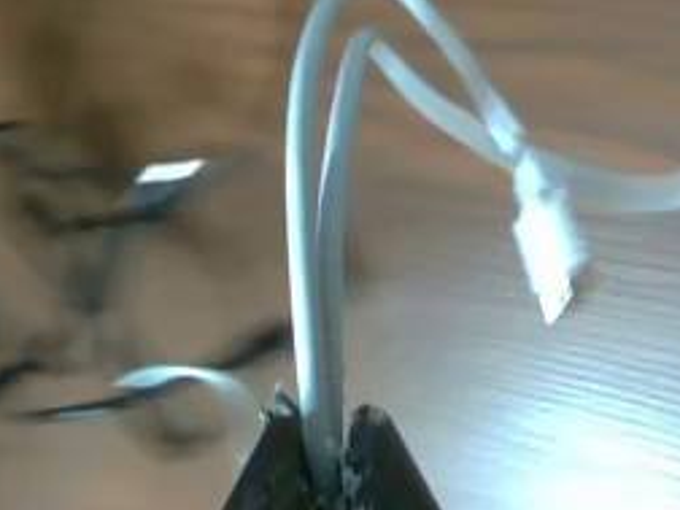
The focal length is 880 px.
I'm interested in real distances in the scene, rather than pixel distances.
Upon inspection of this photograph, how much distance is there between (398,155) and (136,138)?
146 mm

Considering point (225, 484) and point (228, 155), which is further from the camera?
point (225, 484)

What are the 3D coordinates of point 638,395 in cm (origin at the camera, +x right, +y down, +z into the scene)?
(9.9, 4.6, 29.9)

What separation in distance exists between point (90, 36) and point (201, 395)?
0.185 metres

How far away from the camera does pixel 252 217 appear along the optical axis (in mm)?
383

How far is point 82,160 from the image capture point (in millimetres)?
443

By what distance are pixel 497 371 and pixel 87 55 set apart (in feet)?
0.833

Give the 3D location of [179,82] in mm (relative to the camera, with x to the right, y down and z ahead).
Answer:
(-74, -80, 396)

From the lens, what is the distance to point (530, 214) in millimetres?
310

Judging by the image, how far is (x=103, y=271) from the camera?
44.5cm

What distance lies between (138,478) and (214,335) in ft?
0.325

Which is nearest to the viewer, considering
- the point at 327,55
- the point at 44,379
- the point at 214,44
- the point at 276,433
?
the point at 276,433

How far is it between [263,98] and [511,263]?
5.04 inches

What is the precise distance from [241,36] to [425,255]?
4.92 inches

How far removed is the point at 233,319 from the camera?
399 millimetres

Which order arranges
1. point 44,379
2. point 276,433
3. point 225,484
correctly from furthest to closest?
point 44,379 → point 225,484 → point 276,433

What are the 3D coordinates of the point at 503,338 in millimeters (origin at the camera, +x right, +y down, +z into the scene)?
(59, 30, 324)

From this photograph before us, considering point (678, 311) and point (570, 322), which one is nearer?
point (678, 311)

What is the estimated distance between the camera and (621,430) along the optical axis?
1.000 feet

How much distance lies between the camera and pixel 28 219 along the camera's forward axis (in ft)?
1.558

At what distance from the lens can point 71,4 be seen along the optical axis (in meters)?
0.432

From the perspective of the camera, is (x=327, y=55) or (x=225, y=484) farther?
(x=225, y=484)

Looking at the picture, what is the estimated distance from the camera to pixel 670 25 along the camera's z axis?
27.4 centimetres
